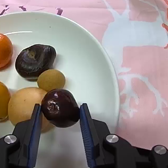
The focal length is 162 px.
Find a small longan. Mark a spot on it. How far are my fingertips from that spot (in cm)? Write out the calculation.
Where the fingertips would meet: at (63, 112), depth ≈ 12.9 cm
Small longan: at (51, 80), depth ≈ 16.1 cm
Forward = object depth − fingertip depth = 16.1 − 12.9 = 3.2 cm
Right of the fingertips ≈ -1.2 cm
Down from the fingertips ≈ -2.4 cm
Total distance = √(forward² + right² + down²) = √(3.2² + (-1.2)² + (-2.4)²) = 4.2 cm
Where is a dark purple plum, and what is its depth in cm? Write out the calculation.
Location: (61, 107)
Edge pixels: (50, 91), (69, 126)
Size in the image = √((69 − 50)² + (126 − 91)²) = 40 px
Actual size ≈ 3.1 cm
Depth = focal length × actual size ÷ size in the image = 162 × 3.1 ÷ 40 = 12.6 cm
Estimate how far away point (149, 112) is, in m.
0.155
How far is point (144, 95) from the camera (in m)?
0.167
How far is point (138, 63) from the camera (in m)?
0.191
